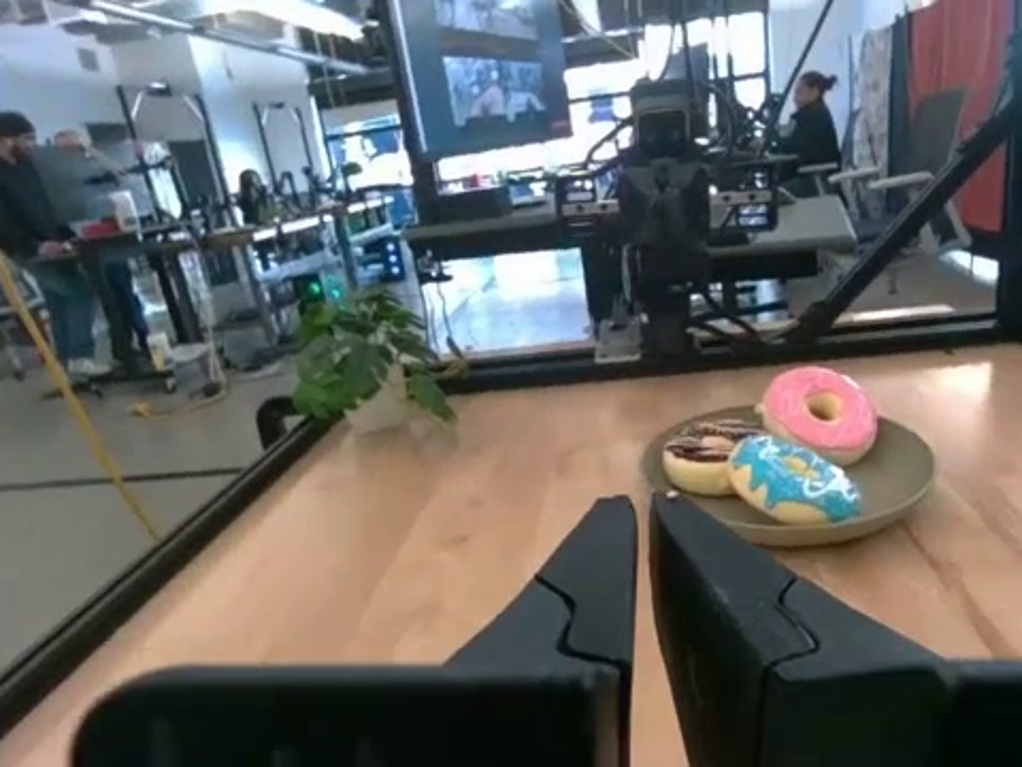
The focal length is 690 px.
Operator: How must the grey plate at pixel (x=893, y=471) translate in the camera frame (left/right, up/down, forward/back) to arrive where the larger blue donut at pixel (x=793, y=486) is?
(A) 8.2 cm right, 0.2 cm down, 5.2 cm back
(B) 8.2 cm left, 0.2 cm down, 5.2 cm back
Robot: (B) 8.2 cm left, 0.2 cm down, 5.2 cm back
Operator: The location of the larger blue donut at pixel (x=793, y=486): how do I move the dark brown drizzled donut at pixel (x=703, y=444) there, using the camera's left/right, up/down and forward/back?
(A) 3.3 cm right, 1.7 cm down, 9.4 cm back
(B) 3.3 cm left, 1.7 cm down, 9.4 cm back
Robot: (A) 3.3 cm right, 1.7 cm down, 9.4 cm back
